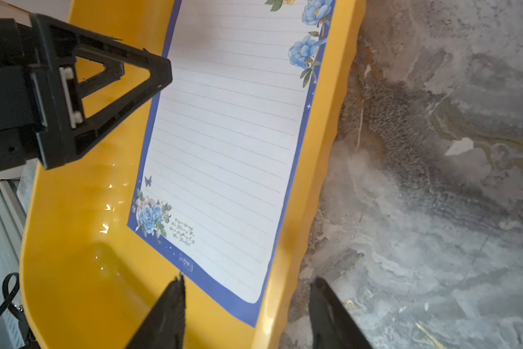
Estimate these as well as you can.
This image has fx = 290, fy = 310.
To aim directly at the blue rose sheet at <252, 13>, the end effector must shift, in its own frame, up.
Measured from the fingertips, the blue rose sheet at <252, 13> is 18.7cm away.
